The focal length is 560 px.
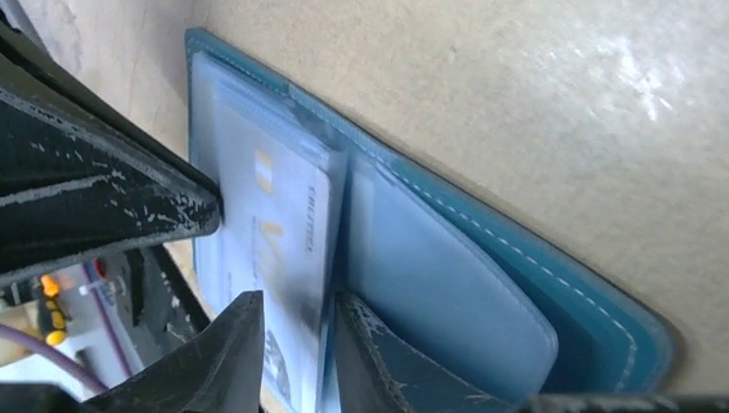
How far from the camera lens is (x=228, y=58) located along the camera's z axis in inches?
6.30

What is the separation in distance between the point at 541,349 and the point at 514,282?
12 mm

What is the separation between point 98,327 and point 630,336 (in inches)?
19.76

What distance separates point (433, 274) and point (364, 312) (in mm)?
17

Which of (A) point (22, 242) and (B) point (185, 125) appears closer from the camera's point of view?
(A) point (22, 242)

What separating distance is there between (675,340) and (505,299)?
0.086 feet

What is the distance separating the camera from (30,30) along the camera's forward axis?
1.322ft

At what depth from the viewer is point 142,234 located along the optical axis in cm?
16.1

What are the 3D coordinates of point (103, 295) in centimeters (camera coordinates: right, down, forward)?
(-21.7, 7.4, 44.4)

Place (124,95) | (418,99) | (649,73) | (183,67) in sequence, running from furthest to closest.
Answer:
(124,95) > (183,67) > (418,99) > (649,73)

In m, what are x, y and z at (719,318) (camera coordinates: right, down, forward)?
(0.048, 0.015, 0.081)

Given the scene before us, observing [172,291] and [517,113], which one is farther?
[172,291]

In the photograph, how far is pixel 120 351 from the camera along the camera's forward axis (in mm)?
443

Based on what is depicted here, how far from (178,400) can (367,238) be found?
0.066 meters

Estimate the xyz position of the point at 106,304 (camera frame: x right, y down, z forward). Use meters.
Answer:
(-0.215, 0.081, 0.444)

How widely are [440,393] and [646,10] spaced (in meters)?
0.058

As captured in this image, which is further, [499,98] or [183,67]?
[183,67]

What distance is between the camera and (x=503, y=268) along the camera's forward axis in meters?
0.105

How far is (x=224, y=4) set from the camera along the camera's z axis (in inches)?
6.27

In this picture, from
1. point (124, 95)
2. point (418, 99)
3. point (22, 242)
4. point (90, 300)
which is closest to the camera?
point (418, 99)

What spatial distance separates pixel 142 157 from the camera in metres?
0.150

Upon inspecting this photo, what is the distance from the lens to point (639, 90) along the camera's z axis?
80mm

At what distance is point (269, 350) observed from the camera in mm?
171
